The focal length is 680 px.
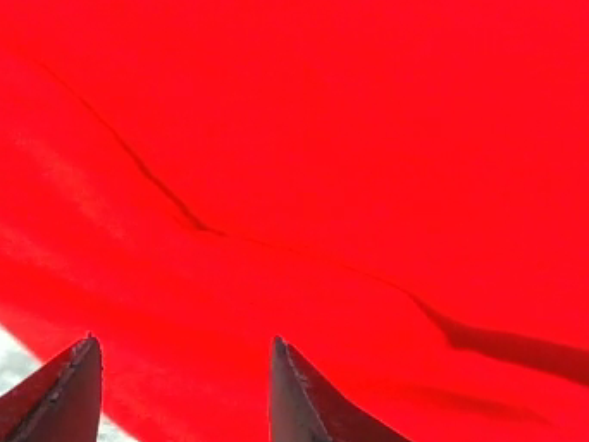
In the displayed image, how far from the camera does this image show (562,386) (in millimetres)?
229

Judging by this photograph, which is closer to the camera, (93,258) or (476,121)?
(476,121)

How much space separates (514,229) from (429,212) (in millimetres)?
27

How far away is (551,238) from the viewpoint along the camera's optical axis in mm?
231

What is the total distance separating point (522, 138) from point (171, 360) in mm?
156

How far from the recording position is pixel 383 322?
25.0 cm

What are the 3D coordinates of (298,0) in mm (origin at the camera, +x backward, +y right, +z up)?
(-238, 1, 75)

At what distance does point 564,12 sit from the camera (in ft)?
0.719

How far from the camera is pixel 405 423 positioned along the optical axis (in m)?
0.253

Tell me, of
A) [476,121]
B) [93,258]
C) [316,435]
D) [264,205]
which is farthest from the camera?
[93,258]

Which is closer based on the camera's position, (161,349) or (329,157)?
(329,157)

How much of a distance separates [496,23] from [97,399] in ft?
0.552

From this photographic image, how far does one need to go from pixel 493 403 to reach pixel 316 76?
128mm

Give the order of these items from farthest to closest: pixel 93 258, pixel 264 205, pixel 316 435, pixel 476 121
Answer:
1. pixel 93 258
2. pixel 264 205
3. pixel 476 121
4. pixel 316 435

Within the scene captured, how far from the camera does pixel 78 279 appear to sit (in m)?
0.279

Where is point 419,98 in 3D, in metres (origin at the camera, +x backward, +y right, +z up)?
(-0.235, 0.040, 0.040)

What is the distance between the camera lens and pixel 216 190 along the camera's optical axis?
259 mm

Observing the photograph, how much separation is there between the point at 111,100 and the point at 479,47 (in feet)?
0.442

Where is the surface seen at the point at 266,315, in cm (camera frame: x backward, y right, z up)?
(-26.1, -1.1, -3.7)

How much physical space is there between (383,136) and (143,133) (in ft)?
0.300

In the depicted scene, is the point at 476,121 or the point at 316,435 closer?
the point at 316,435

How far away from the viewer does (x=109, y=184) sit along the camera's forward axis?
26.7 cm

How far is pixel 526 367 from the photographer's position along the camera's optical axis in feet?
0.766
